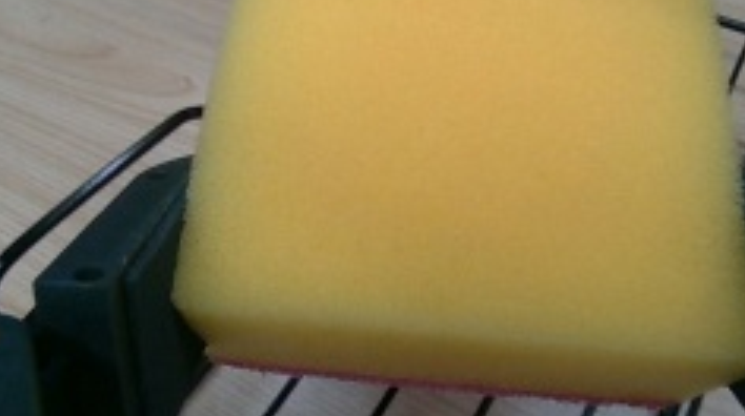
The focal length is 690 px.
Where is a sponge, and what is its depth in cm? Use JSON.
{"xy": [468, 215], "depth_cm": 7.7}
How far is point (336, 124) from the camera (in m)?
0.08
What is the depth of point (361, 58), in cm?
8.6
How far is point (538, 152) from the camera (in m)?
0.08
